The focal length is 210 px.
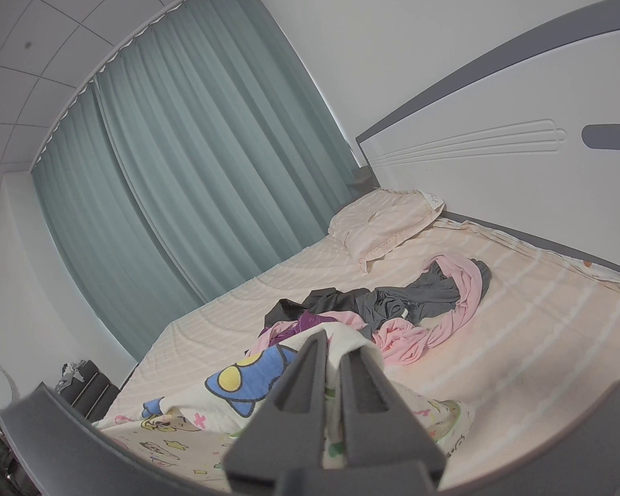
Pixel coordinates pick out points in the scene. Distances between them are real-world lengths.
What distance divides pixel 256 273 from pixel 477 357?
1631mm

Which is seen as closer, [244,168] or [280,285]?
[280,285]

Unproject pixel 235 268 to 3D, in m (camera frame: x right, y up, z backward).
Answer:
(-0.624, -0.177, -1.716)

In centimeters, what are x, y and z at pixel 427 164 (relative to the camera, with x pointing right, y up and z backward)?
(42.8, 29.7, -64.4)

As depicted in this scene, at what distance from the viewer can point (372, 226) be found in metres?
0.79

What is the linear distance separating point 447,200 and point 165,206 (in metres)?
1.92

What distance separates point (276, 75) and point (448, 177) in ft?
4.89

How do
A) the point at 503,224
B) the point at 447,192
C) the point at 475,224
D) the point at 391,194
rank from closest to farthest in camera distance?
the point at 503,224 → the point at 475,224 → the point at 447,192 → the point at 391,194

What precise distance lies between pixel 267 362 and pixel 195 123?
1818 millimetres

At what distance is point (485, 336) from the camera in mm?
300

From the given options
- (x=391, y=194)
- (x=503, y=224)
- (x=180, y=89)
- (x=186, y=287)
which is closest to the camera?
(x=503, y=224)

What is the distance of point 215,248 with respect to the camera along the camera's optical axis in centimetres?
165.6

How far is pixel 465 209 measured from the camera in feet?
1.89

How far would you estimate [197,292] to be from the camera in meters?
1.76

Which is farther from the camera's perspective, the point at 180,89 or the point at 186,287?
the point at 186,287

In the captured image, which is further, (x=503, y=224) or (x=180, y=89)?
(x=180, y=89)

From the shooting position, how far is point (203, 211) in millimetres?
1556

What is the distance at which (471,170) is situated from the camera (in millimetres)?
454

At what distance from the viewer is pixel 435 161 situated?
58.8 centimetres

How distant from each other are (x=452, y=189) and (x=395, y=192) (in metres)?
0.46

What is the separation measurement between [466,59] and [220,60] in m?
1.77

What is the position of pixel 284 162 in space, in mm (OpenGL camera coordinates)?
(-200, 651, -1503)

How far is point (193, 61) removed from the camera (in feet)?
3.80
